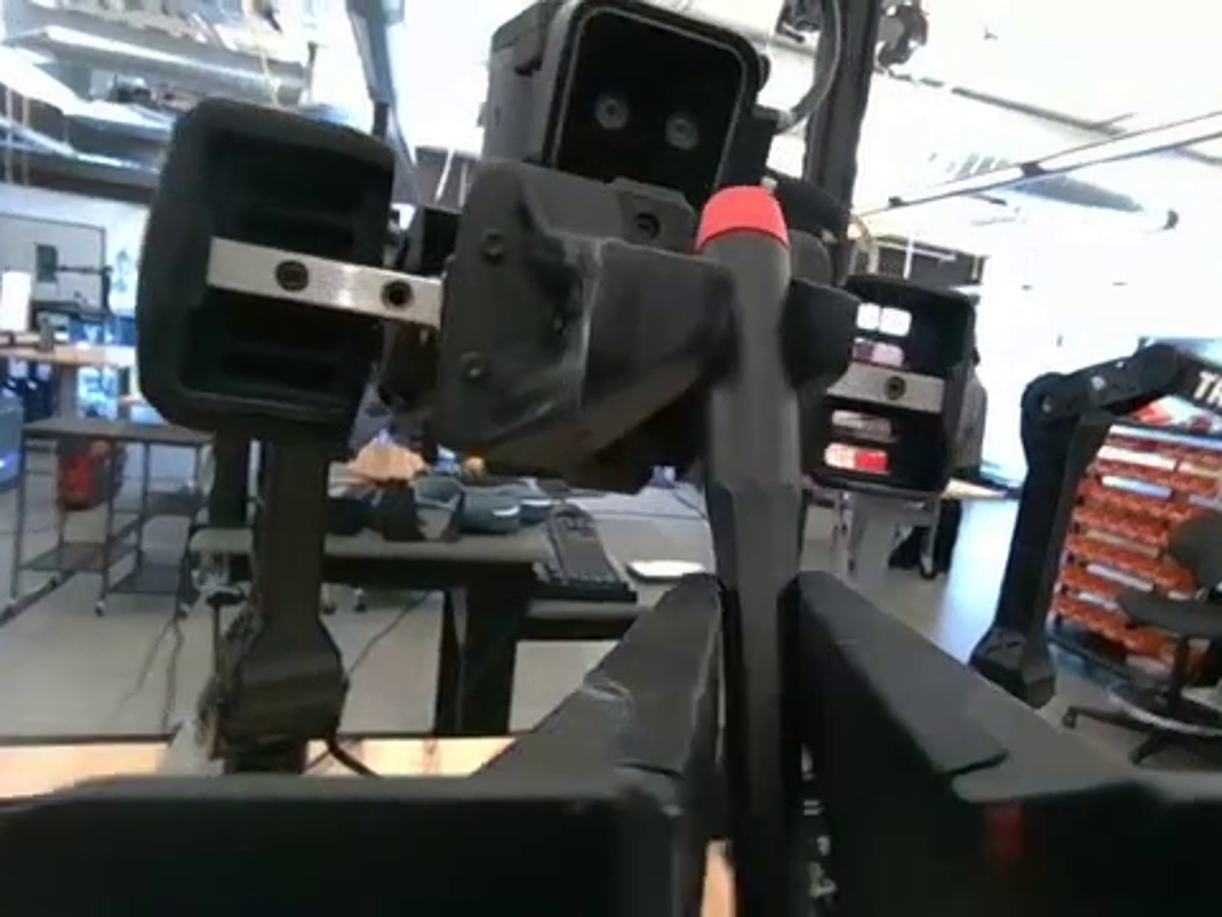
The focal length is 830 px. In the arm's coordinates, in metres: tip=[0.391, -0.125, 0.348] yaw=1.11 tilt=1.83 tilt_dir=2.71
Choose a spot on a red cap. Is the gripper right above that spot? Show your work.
Red cap: at (744, 212)
Going straight down, the gripper lands at: (767, 610)
Gap right in the picture ≈ -0.008 m
Gap up in the picture ≈ 0.013 m
Picture right, in the arm's axes = (cos(yaw), sin(yaw)) = (cos(1.11), sin(1.11)) = (0.445, 0.896)
Picture up, in the arm's axes = (-sin(yaw), cos(yaw)) = (-0.896, 0.445)
Move = gap right · picture right + gap up · picture up = -0.008 · (0.445, 0.896) + 0.013 · (-0.896, 0.445) = (-0.015, -0.001) m
Goal = tip + move = (0.391, -0.125) + (-0.015, -0.001) = (0.376, -0.126) m
Distance to move = √((-0.015)² + (-0.001)²) = 0.015 m
Lined up (within 0.02 m)? 0.015 < 0.02, so yes
